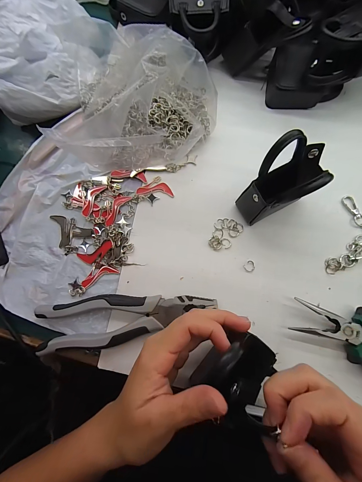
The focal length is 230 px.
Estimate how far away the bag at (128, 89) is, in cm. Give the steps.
Edge pixels: (39, 128), (214, 128)
Real size parallel to the image plane: about 21.8 cm
Apparent size = 214 - 39 = 175 px
Distance = focal length * real size / apparent size = 230 * 21.8 / 175 = 28.7 cm
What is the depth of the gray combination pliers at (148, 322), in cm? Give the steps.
Edge pixels: (38, 318), (215, 299)
Real size parallel to the image plane: about 19.7 cm
Apparent size = sqrt((215 - 38)^2 + (318 - 299)^2) = 178 px
Distance = focal length * real size / apparent size = 230 * 19.7 / 178 = 25.5 cm
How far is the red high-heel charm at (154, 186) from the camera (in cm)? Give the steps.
Edge pixels: (135, 192), (173, 194)
Real size parallel to the image plane: about 4.8 cm
Apparent size = sqrt((173 - 135)^2 + (194 - 192)^2) = 38 px
Distance = focal length * real size / apparent size = 230 * 4.8 / 38 = 29.1 cm
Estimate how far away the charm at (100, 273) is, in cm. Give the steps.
Edge pixels: (82, 286), (118, 269)
Real size parallel to the image plane: about 4.8 cm
Apparent size = sqrt((118 - 82)^2 + (286 - 269)^2) = 40 px
Distance = focal length * real size / apparent size = 230 * 4.8 / 40 = 27.6 cm
